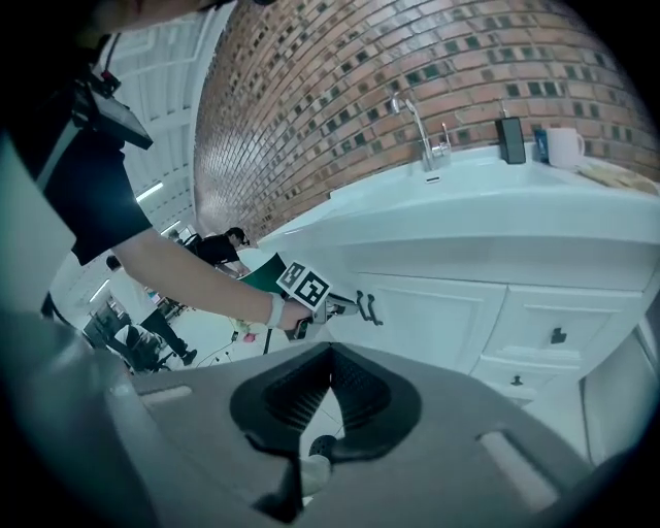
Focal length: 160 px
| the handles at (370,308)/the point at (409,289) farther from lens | handles at (370,308) |
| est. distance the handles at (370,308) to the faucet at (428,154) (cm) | 52 |
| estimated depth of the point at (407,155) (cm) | 49 |
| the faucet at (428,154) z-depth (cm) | 39 |
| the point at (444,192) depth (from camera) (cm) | 38 |
